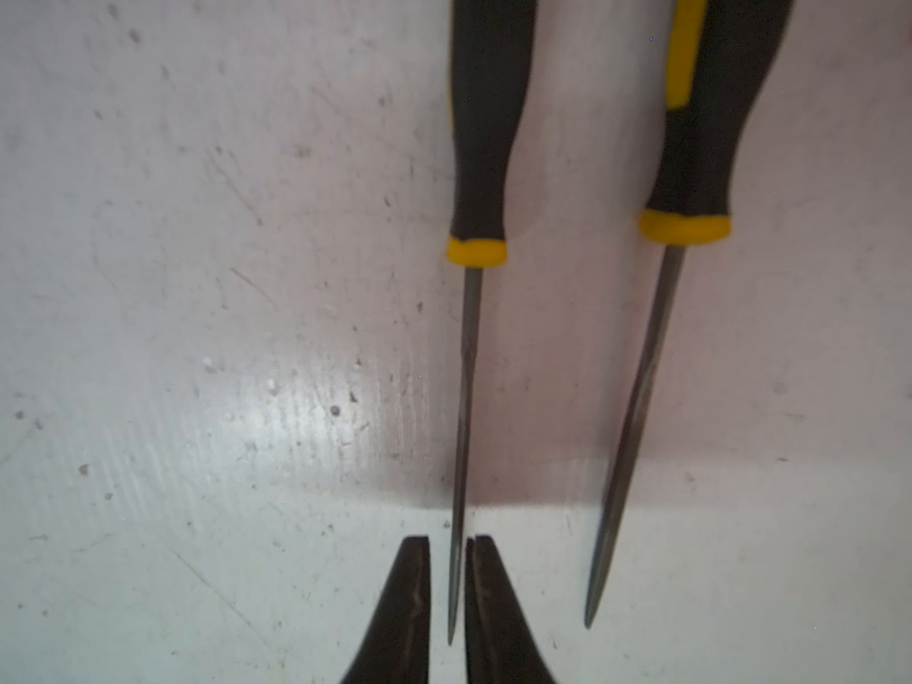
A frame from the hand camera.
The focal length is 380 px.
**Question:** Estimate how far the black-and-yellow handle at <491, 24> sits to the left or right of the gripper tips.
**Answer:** 0.005 meters to the right.

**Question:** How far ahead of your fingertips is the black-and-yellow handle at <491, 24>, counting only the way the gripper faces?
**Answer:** 0.014 meters.

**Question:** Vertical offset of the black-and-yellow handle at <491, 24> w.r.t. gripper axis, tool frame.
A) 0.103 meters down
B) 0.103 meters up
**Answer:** B

